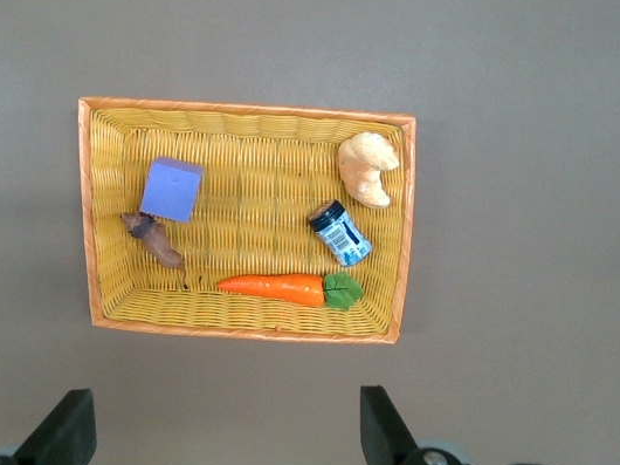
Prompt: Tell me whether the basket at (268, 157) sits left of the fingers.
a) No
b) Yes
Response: a

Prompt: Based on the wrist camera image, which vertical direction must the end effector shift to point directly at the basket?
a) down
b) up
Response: b

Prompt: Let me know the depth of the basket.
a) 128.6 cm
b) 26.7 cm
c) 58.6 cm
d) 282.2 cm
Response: c

